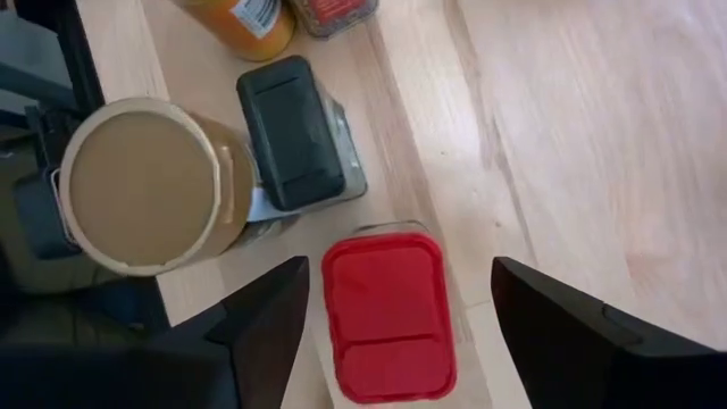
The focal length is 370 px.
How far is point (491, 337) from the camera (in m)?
0.22
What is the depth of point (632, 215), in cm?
20.4
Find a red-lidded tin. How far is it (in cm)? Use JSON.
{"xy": [384, 289], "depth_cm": 13.9}
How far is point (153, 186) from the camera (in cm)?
11.9
